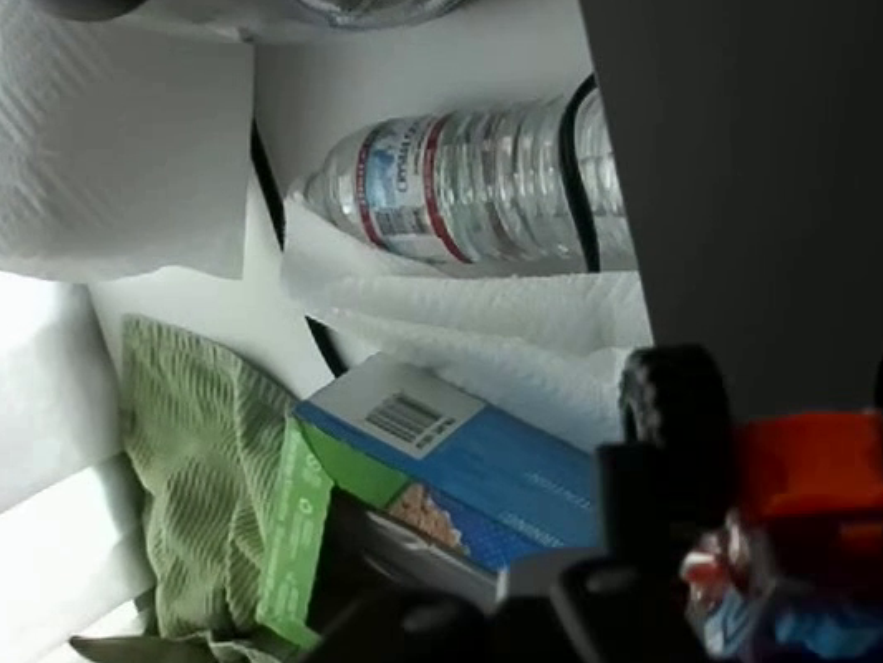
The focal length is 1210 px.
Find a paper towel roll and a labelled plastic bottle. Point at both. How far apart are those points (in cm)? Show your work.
Paper towel roll: at (88, 111), depth ≈ 53.2 cm
Labelled plastic bottle: at (441, 186), depth ≈ 50.0 cm
Gap in the image plane ≈ 16.2 cm
Depth gap = 53.2 - 50.0 = 3.2 cm
Total distance = √(gap in the image plane² + depth gap²) = √(16.2² + 3.2²) = 16.5 cm
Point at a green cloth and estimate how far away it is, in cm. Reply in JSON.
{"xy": [206, 410], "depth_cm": 70.8}
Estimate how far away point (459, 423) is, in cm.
57.0
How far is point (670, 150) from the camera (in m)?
0.285
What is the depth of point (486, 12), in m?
0.519
